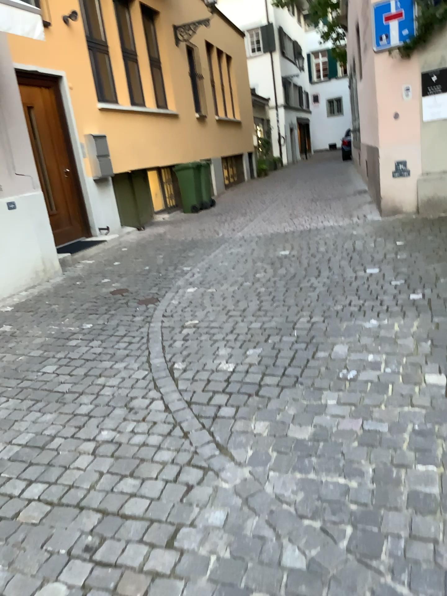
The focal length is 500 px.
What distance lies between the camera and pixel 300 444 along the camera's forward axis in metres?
2.22

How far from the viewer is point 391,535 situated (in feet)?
5.50

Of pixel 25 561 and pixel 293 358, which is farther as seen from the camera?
pixel 293 358

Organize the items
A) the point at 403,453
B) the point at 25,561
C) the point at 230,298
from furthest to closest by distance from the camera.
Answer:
the point at 230,298, the point at 403,453, the point at 25,561

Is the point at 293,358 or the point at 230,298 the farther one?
the point at 230,298

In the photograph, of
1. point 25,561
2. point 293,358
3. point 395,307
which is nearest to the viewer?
point 25,561

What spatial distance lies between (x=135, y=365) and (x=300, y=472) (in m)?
1.54

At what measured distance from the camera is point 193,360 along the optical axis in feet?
10.5

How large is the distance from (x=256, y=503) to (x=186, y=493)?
29cm

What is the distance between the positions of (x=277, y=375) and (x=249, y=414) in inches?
16.5

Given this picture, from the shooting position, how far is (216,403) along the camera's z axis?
2676 mm

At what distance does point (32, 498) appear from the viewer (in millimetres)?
2066

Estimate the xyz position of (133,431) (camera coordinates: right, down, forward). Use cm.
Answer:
(-45, 70, 250)

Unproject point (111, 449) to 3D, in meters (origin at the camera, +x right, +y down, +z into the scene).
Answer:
(-0.53, 0.75, 2.36)

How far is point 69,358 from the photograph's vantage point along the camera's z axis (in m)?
3.49

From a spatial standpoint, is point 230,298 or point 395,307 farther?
point 230,298

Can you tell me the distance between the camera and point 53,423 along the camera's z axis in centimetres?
264

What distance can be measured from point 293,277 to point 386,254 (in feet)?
3.29

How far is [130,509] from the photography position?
1941 mm

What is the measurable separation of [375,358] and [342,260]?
7.09 feet

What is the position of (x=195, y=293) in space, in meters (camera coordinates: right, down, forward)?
(-0.25, 0.02, 4.57)

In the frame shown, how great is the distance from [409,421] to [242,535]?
3.19 ft

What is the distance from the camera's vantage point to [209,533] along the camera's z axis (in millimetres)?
1784
